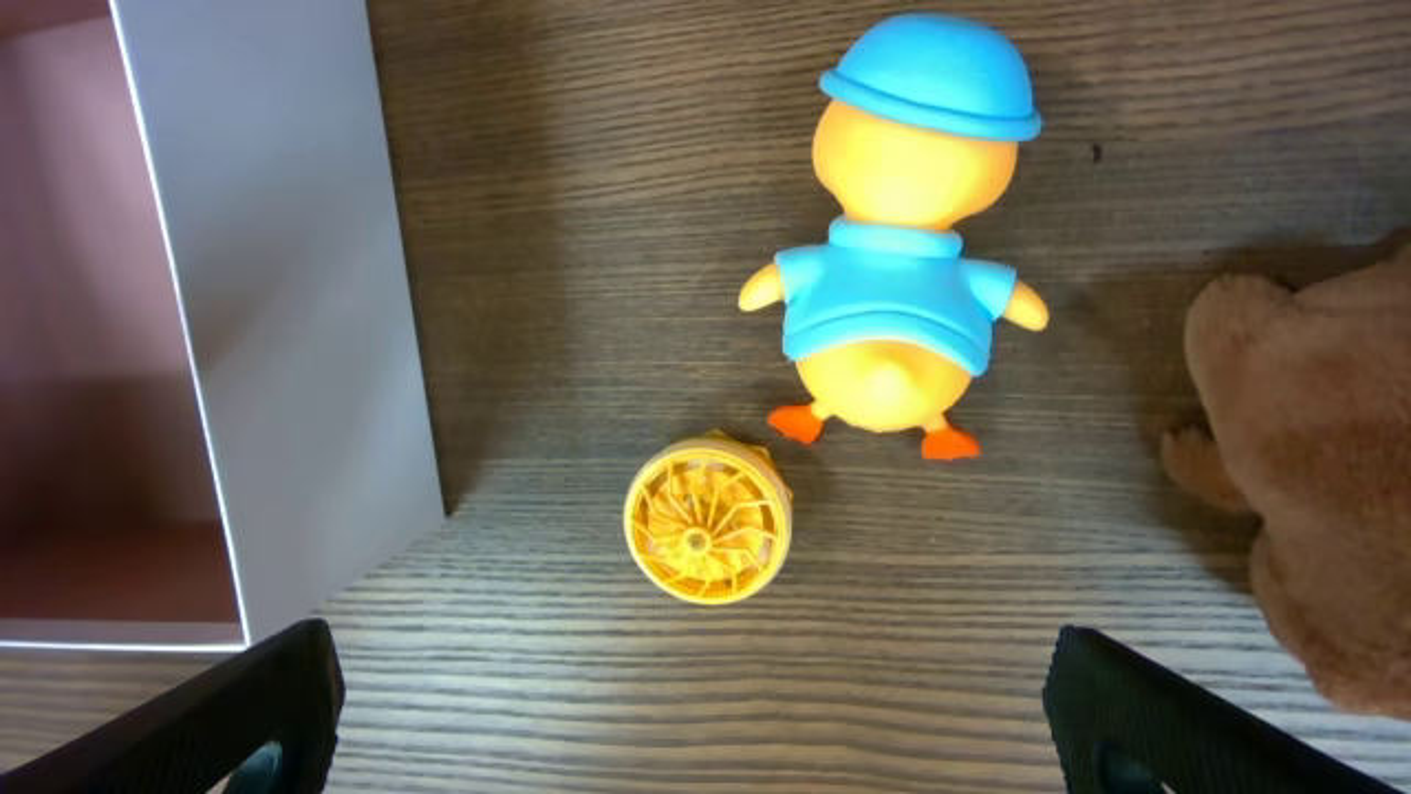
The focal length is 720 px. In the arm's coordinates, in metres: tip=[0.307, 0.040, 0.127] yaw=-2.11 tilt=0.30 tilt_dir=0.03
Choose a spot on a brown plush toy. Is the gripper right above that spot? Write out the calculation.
Brown plush toy: at (1295, 353)
Going straight down, the gripper lands at: (771, 428)
Gap right in the picture ≈ 0.116 m
Gap up in the picture ≈ 0.033 m
Picture right, in the arm's axes = (cos(yaw), sin(yaw)) = (cos(-2.11), sin(-2.11)) = (-0.513, -0.858)
Picture up, in the arm's axes = (-sin(yaw), cos(yaw)) = (0.858, -0.513)
Move = gap right · picture right + gap up · picture up = 0.116 · (-0.513, -0.858) + 0.033 · (0.858, -0.513) = (-0.031, -0.116) m
New position = tip + move = (0.307, 0.040) + (-0.031, -0.116) = (0.276, -0.076) m
Distance to move = √((-0.031)² + (-0.116)²) = 0.120 m
Lined up (within 0.02 m)? 0.120 ≥ 0.02, so no
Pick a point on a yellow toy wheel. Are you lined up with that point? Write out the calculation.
Yellow toy wheel: at (708, 514)
Going straight down, the gripper lands at: (771, 428)
Gap right in the picture ≈ -0.017 m
Gap up in the picture ≈ -0.023 m
Picture right, in the arm's axes = (cos(yaw), sin(yaw)) = (cos(-2.11), sin(-2.11)) = (-0.513, -0.858)
Picture up, in the arm's axes = (-sin(yaw), cos(yaw)) = (0.858, -0.513)
Move = gap right · picture right + gap up · picture up = -0.017 · (-0.513, -0.858) + (-0.023) · (0.858, -0.513) = (-0.011, 0.026) m
New position = tip + move = (0.307, 0.040) + (-0.011, 0.026) = (0.296, 0.066) m
Distance to move = √((-0.011)² + 0.026²) = 0.028 m
Lined up (within 0.02 m)? 0.028 ≥ 0.02, so no
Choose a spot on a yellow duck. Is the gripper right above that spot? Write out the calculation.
Yellow duck: at (894, 305)
Going straight down, the gripper lands at: (771, 428)
Gap right in the picture ≈ 0.032 m
Gap up in the picture ≈ 0.042 m
Picture right, in the arm's axes = (cos(yaw), sin(yaw)) = (cos(-2.11), sin(-2.11)) = (-0.513, -0.858)
Picture up, in the arm's axes = (-sin(yaw), cos(yaw)) = (0.858, -0.513)
Move = gap right · picture right + gap up · picture up = 0.032 · (-0.513, -0.858) + 0.042 · (0.858, -0.513) = (0.020, -0.049) m
New position = tip + move = (0.307, 0.040) + (0.020, -0.049) = (0.327, -0.009) m
Distance to move = √(0.020² + (-0.049)²) = 0.053 m
Lined up (within 0.02 m)? 0.053 ≥ 0.02, so no
